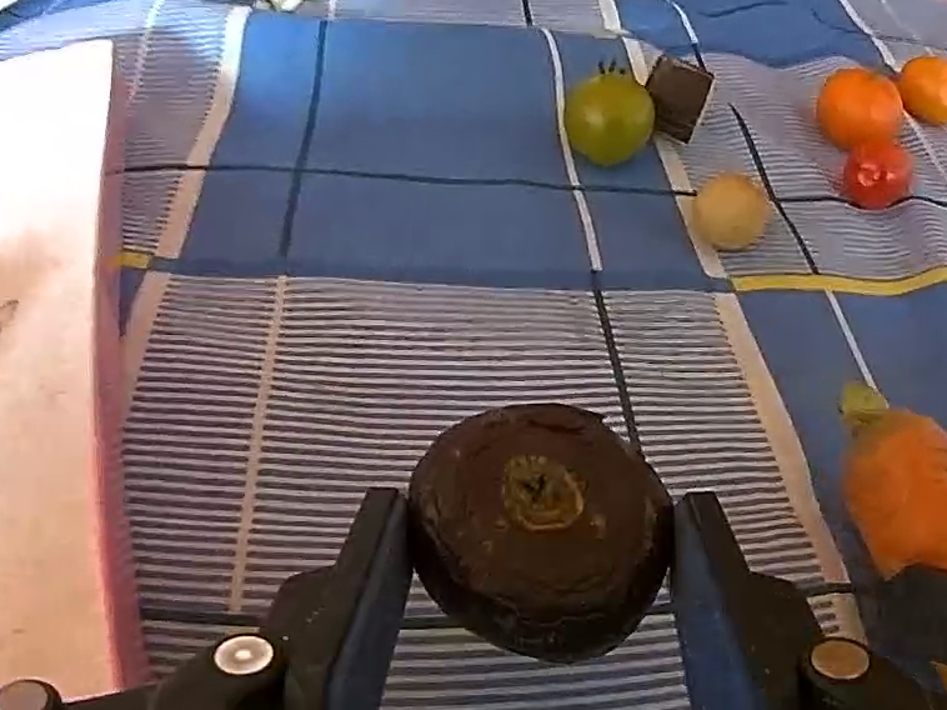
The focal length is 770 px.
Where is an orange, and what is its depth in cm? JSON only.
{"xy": [860, 104], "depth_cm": 29.4}
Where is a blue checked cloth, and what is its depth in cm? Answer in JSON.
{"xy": [367, 245], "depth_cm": 22.9}
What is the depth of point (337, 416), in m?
0.184
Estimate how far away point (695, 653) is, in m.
0.095
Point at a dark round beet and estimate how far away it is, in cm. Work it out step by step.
Position in the image: (541, 528)
Opposite edges: (442, 434), (634, 626)
Apparent size = sqrt((634 - 442)^2 + (626 - 434)^2) = 272 px
Real size ≈ 4.2 cm
Depth = focal length * real size / apparent size = 770 * 4.2 / 272 = 11.9 cm
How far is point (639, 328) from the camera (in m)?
0.221
